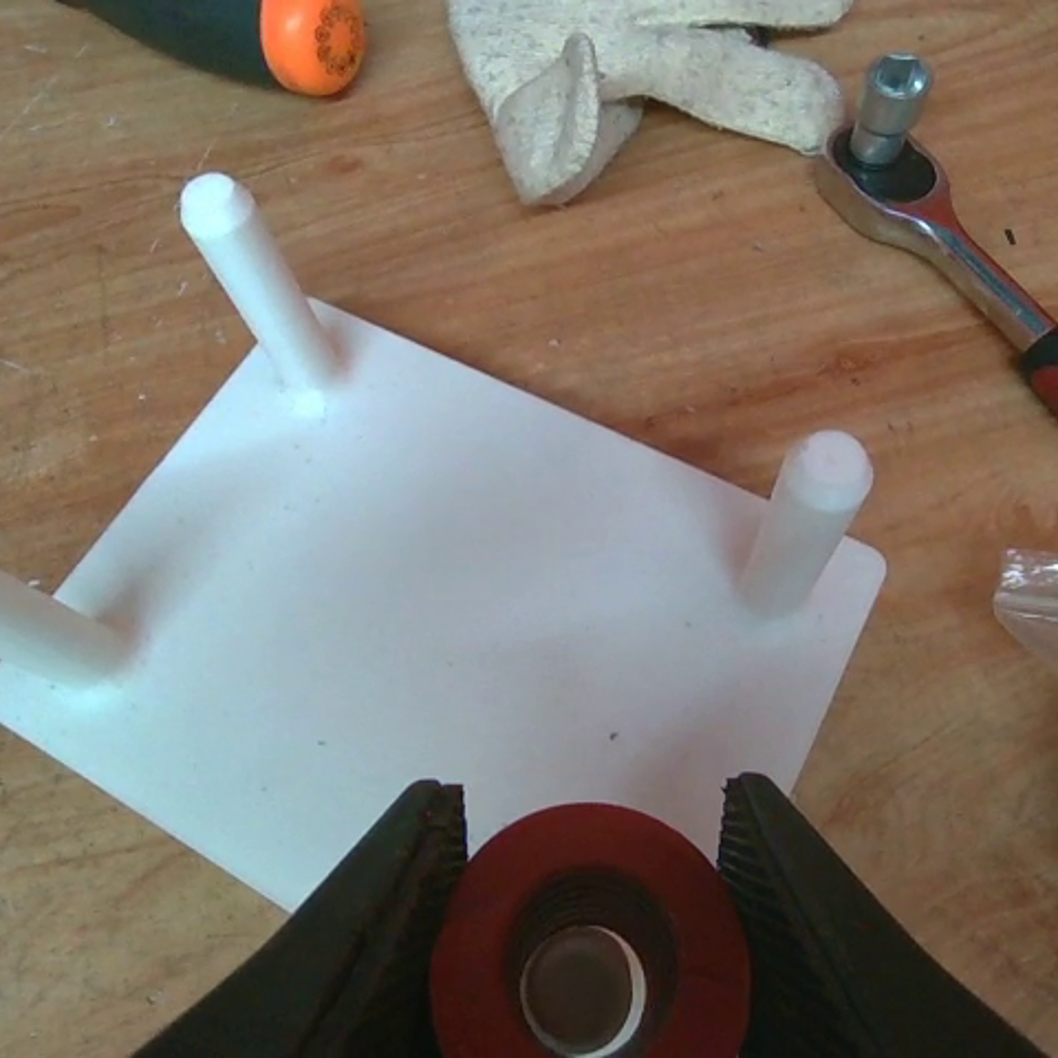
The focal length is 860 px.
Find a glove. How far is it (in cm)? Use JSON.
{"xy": [563, 71], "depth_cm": 20.6}
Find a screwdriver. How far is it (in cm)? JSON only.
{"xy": [298, 45], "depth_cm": 24.0}
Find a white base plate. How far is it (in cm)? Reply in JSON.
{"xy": [441, 578], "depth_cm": 18.6}
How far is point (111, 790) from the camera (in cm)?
17.0
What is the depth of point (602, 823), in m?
0.086
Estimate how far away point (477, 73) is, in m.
0.244
